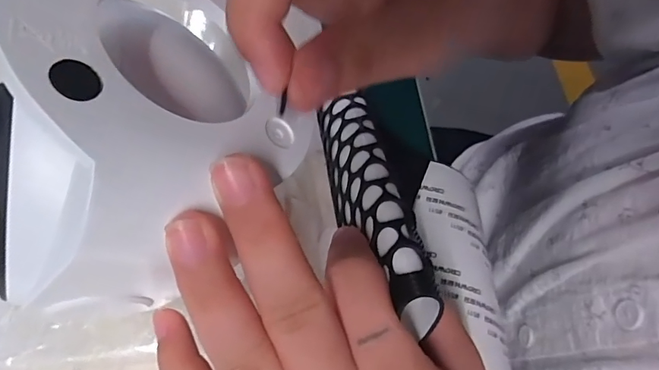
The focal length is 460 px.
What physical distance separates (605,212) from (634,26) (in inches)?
3.81

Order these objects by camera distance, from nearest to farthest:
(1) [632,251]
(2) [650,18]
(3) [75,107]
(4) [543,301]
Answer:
1. (3) [75,107]
2. (1) [632,251]
3. (2) [650,18]
4. (4) [543,301]

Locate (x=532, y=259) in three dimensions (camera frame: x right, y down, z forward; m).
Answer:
(0.118, 0.043, 0.267)

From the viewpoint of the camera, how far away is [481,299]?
0.23 m

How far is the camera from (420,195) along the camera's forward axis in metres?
0.25

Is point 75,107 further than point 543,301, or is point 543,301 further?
point 543,301

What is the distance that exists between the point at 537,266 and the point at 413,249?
0.15 meters

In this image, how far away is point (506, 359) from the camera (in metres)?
0.23

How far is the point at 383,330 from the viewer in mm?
129

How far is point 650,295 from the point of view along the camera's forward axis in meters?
0.19

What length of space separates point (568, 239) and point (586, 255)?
13 mm

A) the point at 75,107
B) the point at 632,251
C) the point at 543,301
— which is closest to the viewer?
the point at 75,107

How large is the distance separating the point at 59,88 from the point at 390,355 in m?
0.11

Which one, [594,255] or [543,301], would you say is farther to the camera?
[543,301]

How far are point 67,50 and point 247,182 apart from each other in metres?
0.05

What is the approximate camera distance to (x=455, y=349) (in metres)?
0.16

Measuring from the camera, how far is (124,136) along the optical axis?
0.358ft

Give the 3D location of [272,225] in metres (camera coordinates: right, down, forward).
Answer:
(-0.015, 0.011, 0.120)

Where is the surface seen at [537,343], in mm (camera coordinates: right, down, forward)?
(117, 89, 258)

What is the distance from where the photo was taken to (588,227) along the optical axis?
0.22 metres

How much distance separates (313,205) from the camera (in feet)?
0.79

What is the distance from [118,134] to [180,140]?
0.050ft

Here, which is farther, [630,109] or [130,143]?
[630,109]
